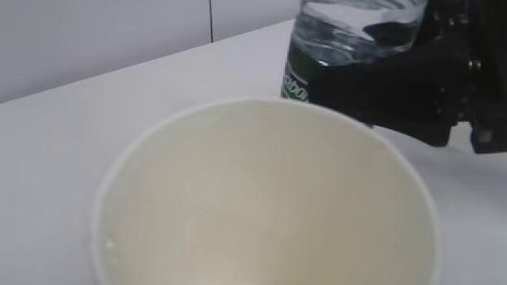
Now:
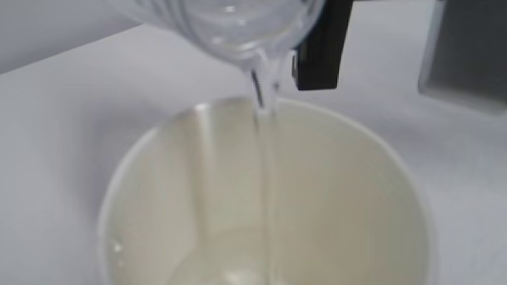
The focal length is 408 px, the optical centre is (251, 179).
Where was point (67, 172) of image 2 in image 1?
[101, 178]
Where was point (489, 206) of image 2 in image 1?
[493, 236]
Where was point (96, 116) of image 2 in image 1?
[129, 130]
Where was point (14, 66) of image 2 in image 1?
[57, 81]
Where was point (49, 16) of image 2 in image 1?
[93, 38]
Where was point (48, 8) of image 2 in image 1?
[93, 31]
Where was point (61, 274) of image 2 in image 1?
[92, 269]
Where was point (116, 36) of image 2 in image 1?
[150, 59]
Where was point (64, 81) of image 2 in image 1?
[102, 97]
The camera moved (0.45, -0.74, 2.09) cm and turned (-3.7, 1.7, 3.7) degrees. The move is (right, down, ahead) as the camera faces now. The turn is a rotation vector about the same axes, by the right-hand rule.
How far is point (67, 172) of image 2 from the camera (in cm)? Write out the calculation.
In image 1: (101, 178)
Lens distortion: small
With the camera's turn undone = (101, 178) rotated by (3.7, -1.7, -3.7) degrees = (86, 162)
Disparity in x = 86 - 67 = 19 px
Pixels from centre = 86 - 251 = -165 px
Depth = (focal length × move right - pixels from centre × move ahead) / disparity = (408 × 0.45 - (-165) × 2.09) / 19 = (183.6 - (-344.85)) / 19 = 528.45 / 19 = 27.8 cm
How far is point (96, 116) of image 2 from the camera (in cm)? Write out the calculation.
In image 1: (129, 130)
Lens distortion: small
With the camera's turn undone = (129, 130) rotated by (3.7, -1.7, -3.7) degrees = (111, 111)
Disparity in x = 111 - 96 = 15 px
Pixels from centre = 111 - 251 = -140 px
Depth = (focal length × move right - pixels from centre × move ahead) / disparity = (408 × 0.45 - (-140) × 2.09) / 15 = (183.6 - (-292.6)) / 15 = 476.2 / 15 = 31.7 cm
